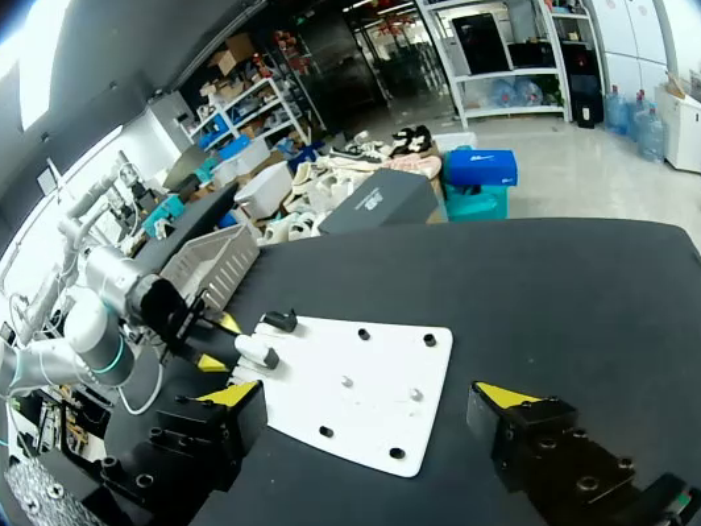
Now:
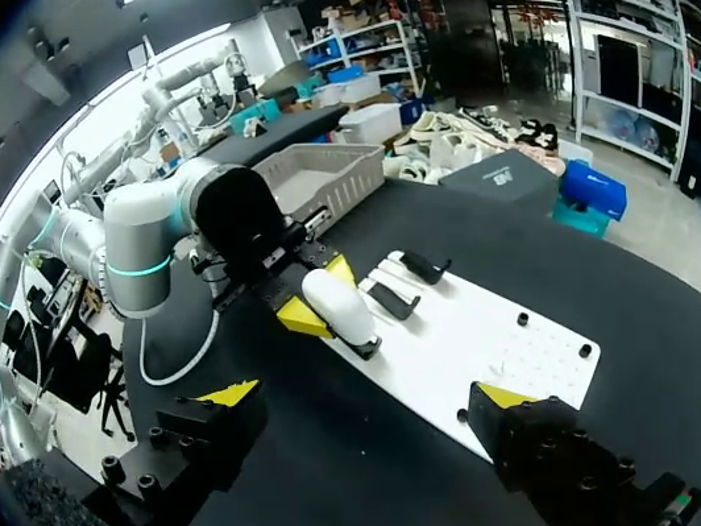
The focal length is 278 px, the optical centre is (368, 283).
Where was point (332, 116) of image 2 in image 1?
[226, 197]
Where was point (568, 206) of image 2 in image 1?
[463, 194]
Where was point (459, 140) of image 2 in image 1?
[334, 179]
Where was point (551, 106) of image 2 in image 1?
[438, 103]
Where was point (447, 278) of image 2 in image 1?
[301, 322]
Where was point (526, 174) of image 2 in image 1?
[395, 188]
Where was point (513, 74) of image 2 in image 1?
[392, 88]
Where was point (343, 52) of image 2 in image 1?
[229, 124]
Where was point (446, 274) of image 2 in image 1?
[299, 319]
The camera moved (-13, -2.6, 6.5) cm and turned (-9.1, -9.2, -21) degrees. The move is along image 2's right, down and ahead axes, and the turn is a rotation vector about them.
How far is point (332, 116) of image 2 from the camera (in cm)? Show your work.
Match in image 1: (226, 197)
Lens distortion: too large to triangulate
Estimated depth ≈ 131.9 cm
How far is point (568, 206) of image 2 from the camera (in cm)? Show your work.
Match in image 1: (463, 194)
Lens distortion: too large to triangulate
Estimated depth ≈ 99.0 cm
